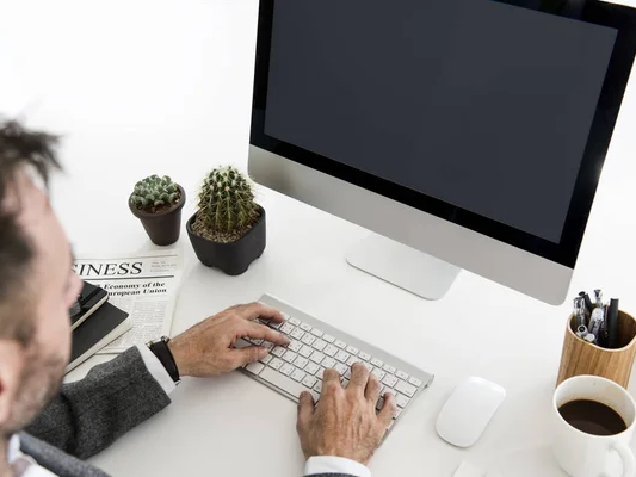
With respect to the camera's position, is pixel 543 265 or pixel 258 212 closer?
pixel 543 265

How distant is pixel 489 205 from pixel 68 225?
2.62 ft

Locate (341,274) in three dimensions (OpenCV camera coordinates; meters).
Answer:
(0.04, 0.06, 1.24)

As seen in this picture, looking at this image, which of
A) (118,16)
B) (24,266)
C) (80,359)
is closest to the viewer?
(24,266)

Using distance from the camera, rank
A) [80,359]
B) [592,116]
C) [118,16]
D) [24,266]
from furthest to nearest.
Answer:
[118,16] > [80,359] > [592,116] > [24,266]

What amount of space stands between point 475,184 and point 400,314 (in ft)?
0.89

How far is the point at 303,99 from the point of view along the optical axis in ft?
3.67

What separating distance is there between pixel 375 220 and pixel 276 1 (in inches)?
14.9

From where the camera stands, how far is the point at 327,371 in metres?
1.02

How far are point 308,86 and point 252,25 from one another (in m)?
0.88

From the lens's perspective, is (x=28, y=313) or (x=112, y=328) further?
(x=112, y=328)

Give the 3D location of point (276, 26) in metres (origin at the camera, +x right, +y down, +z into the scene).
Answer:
(-0.07, -0.33, 1.10)

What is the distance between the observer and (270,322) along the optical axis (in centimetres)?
112

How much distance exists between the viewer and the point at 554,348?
1.10m

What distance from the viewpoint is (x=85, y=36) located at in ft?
6.42

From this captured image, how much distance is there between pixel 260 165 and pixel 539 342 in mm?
554

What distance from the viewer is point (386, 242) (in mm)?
1302

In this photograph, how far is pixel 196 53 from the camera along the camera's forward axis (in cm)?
185

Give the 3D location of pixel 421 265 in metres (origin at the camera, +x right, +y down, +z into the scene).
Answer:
(0.18, 0.05, 1.24)

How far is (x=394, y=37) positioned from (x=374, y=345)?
46 centimetres

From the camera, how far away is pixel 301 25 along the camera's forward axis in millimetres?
1069

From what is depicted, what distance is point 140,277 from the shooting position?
1.23 m

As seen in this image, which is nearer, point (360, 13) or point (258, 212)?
point (360, 13)
